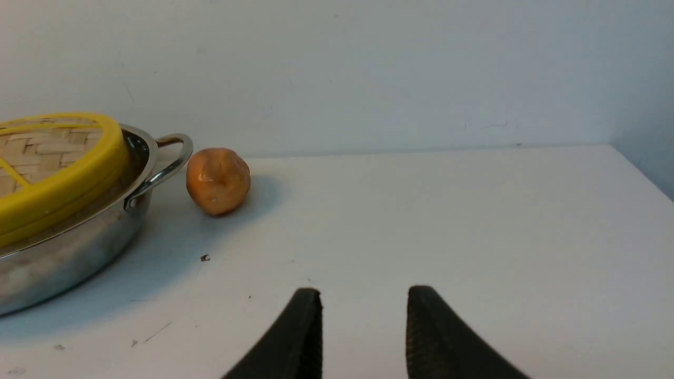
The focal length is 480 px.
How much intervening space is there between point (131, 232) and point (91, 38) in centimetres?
25.6

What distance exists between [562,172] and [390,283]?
10.03 inches

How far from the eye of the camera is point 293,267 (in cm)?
41.0

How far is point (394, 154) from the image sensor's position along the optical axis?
0.58 metres

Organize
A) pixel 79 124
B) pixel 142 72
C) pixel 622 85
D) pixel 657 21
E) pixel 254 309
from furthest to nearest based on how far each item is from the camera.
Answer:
1. pixel 142 72
2. pixel 622 85
3. pixel 657 21
4. pixel 79 124
5. pixel 254 309

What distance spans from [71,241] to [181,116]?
261 millimetres

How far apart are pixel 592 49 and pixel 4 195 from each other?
1.823 ft

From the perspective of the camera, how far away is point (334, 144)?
594 millimetres

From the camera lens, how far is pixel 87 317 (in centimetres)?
37.7

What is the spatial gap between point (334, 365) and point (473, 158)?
325 millimetres

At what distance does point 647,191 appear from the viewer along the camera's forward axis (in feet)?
1.54

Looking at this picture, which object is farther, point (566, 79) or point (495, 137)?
point (495, 137)

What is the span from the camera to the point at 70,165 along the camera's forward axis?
1.389 feet

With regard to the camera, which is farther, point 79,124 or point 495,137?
point 495,137

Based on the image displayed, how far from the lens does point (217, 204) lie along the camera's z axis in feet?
1.52

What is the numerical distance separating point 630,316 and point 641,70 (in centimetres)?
31.0

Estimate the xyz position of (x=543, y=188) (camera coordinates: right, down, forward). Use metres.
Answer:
(0.200, -0.010, 0.489)

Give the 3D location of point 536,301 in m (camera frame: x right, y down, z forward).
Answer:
(0.138, 0.076, 0.351)

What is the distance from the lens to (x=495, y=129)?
0.57 m

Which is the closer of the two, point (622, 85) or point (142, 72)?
point (622, 85)

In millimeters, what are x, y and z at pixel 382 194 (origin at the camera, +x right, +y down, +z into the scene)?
(37, -4, 501)

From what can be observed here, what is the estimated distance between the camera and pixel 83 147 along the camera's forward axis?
43.7 cm

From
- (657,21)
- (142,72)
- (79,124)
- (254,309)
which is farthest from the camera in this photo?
(142,72)
